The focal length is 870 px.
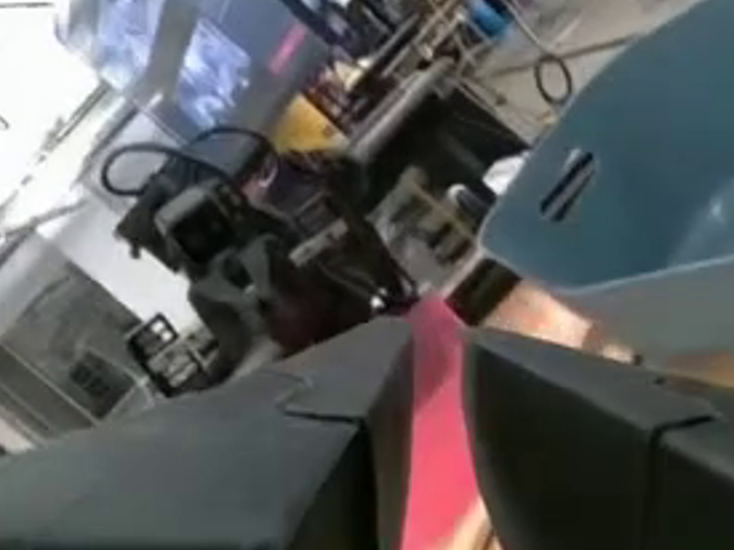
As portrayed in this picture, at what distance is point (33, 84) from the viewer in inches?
184.85

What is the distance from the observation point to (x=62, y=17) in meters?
1.48

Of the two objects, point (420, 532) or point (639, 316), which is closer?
point (639, 316)

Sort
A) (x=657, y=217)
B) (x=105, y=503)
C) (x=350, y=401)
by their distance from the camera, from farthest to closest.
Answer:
(x=657, y=217) > (x=350, y=401) > (x=105, y=503)

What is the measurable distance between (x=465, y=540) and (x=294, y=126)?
0.89m

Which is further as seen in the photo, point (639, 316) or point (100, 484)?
point (639, 316)

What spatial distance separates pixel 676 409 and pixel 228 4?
1086 mm

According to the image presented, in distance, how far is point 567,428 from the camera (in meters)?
0.07

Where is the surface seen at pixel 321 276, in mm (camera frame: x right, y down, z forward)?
(-34, 0, 651)

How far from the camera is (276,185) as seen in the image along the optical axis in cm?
86.1

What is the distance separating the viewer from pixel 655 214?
0.57 m

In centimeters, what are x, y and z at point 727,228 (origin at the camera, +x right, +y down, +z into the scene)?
(22.6, -3.0, 54.0)

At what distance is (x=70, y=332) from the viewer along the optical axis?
18.245 feet

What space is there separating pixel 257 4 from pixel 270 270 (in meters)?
0.56

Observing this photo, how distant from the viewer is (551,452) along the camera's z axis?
0.08m

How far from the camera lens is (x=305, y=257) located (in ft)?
2.04

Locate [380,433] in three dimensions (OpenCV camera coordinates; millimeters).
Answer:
(1, 13, 72)

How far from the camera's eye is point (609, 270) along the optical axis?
54.7 centimetres

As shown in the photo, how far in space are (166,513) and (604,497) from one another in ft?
0.13

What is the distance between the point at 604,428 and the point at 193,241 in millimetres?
596

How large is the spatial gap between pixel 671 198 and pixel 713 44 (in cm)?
10.7

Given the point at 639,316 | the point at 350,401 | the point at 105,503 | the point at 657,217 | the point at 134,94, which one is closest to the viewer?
the point at 105,503

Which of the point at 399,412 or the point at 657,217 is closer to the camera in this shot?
the point at 399,412
